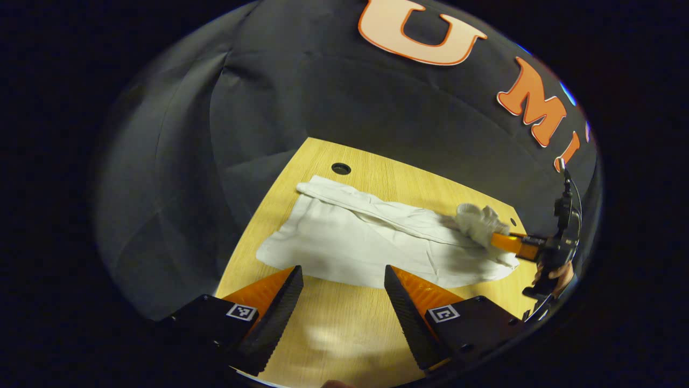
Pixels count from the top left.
1. I need the actual distance from point (406, 134) to point (433, 212), not the on-screen one.
roughly 11.5 inches
2. Find the real distance, not the image one, between point (287, 80) and point (387, 112).
roughly 12.5 inches
3. Find the depth of point (346, 81).
roughly 14.9 inches
